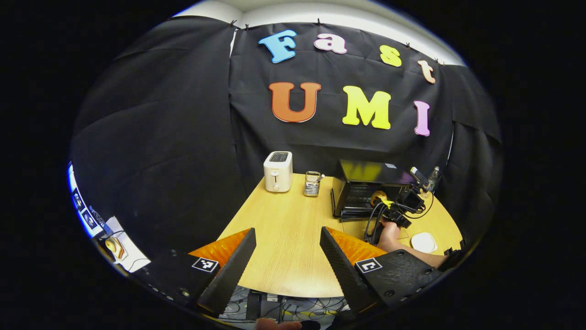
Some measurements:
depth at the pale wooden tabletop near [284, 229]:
18 in.
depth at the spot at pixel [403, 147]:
31 in.
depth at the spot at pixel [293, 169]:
37 in.
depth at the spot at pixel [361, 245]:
4 in.
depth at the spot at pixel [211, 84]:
22 in.
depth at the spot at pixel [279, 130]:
34 in.
